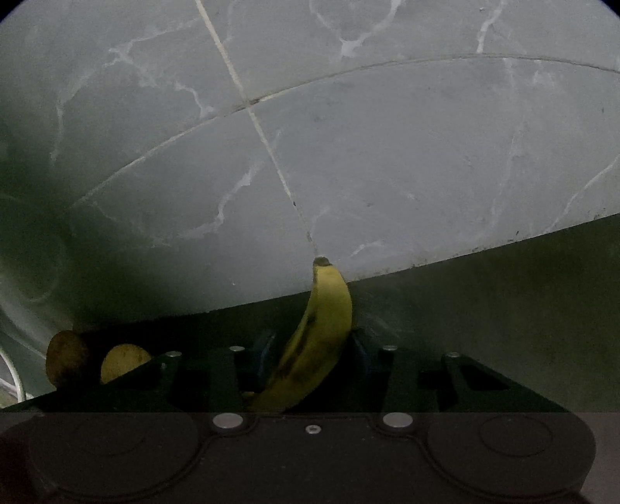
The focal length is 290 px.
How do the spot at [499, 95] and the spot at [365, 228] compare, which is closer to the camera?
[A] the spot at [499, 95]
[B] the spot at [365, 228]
A

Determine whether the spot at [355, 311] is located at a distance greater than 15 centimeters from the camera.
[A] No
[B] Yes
B

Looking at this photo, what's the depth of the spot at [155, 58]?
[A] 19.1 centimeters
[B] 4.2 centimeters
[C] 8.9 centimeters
C

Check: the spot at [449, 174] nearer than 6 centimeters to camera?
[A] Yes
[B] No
B

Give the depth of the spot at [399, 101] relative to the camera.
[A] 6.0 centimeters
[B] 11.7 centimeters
B

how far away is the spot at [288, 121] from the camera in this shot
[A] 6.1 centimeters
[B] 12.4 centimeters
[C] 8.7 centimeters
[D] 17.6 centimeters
B

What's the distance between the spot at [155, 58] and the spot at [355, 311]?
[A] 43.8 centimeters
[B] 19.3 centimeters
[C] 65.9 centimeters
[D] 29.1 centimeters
B

